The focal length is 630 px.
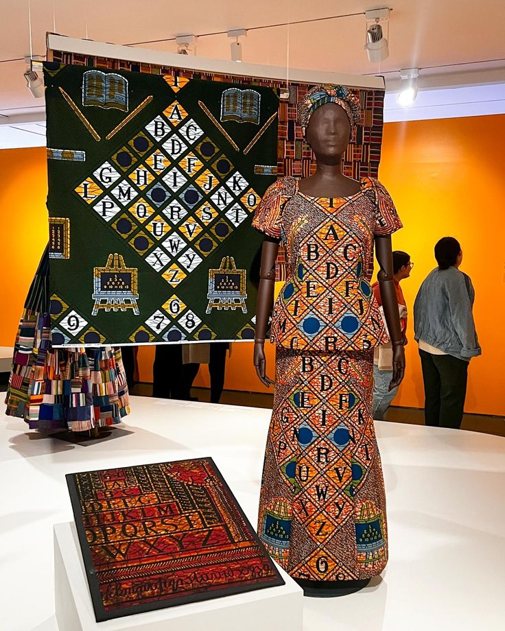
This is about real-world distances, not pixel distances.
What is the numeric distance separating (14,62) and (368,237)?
417 cm

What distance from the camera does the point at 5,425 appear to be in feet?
15.1

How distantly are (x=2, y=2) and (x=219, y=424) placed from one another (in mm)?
3208

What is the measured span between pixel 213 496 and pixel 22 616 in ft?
2.92

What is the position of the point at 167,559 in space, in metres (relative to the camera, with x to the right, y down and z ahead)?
(-0.23, 0.66, 1.70)

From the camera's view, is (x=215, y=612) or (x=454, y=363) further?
(x=454, y=363)

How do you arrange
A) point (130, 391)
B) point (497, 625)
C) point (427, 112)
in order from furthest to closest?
point (130, 391), point (427, 112), point (497, 625)

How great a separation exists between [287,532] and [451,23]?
344 cm

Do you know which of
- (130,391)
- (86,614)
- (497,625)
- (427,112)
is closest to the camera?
(86,614)

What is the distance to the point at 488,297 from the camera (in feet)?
19.2

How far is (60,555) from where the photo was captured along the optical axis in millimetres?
1911

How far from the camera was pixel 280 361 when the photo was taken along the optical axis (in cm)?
245

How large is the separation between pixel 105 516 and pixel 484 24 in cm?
390

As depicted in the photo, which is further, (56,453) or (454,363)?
(454,363)

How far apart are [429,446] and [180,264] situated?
2.28 meters

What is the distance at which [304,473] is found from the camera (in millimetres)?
2373

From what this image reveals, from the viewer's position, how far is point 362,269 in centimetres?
240

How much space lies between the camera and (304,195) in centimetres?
237

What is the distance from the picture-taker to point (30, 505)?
319cm

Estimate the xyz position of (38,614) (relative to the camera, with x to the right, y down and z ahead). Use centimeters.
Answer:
(-77, 108, 227)

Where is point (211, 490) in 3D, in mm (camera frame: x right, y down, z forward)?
(-132, 567, 2045)

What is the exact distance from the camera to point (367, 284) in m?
2.41

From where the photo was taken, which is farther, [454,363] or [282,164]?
[454,363]
